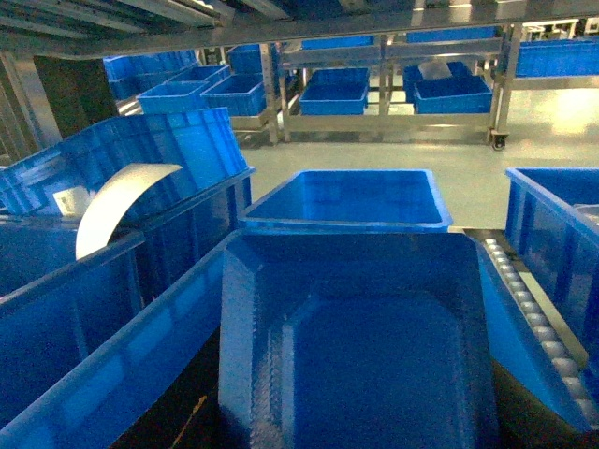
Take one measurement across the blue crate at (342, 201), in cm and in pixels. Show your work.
Actual size: about 32.2 cm
Edge pixels: (258, 201), (442, 201)
Size in the image = 442 - 258 = 184 px
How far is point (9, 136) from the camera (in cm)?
84.7
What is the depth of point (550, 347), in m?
0.536
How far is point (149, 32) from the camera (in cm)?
82.5
